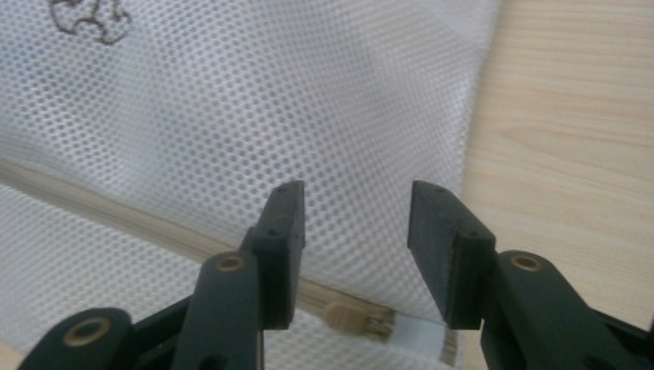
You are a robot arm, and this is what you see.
The 3D distance between point (583, 96) and point (111, 107) comes to 269 millimetres.
The distance between the lens and point (380, 285) is 140 millimetres.
Point (315, 228) has a depth from the camera of 135 millimetres.
Comparing how far point (583, 96) and point (111, 107) are from the camera, the farther is point (583, 96).
When point (136, 68) and point (556, 141) are compared by camera distance, the farther is point (556, 141).
